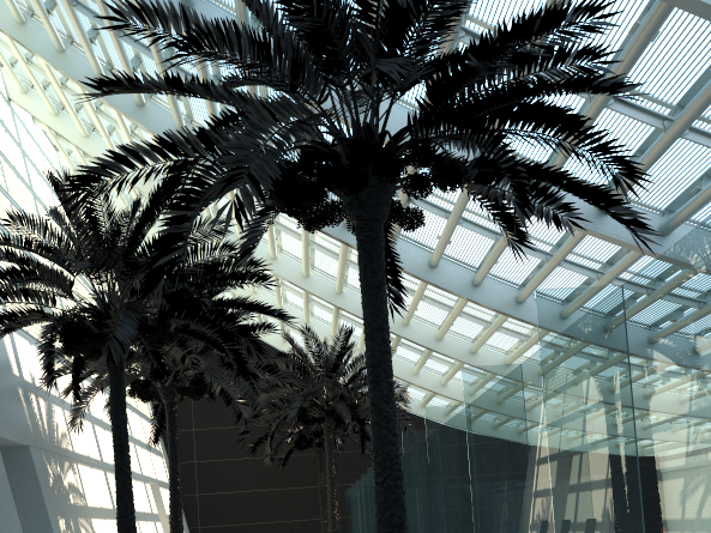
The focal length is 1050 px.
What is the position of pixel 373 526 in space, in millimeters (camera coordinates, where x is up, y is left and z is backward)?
(-5611, -382, -22124)

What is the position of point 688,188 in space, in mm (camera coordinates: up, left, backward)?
(1052, -4609, -14721)

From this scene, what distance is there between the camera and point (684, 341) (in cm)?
503

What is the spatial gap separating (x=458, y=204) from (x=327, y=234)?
15.3 ft

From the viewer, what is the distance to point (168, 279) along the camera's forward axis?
1413 cm

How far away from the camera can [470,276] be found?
21481 mm

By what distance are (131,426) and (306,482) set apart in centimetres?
920

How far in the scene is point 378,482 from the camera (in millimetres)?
8930

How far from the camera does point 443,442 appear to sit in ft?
37.3

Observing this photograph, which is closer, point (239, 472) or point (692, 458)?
point (692, 458)

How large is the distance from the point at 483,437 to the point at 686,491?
3621mm

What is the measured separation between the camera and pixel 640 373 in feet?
18.6

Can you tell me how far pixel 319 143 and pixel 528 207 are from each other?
7.99ft

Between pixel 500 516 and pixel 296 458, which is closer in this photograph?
pixel 500 516

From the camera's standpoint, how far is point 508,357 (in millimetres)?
26659

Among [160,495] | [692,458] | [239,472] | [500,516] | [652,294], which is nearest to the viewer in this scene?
[692,458]

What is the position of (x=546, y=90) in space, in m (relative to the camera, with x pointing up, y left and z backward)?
(1.35, -1.50, -8.50)

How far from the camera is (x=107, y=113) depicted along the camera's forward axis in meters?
25.2

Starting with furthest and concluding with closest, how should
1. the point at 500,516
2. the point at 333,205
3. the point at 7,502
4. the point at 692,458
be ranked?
the point at 7,502 > the point at 333,205 > the point at 500,516 > the point at 692,458

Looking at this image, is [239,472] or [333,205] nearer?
[333,205]

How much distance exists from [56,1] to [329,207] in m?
12.6

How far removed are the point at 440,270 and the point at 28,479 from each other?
29.4 ft

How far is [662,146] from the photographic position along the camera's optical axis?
42.5ft
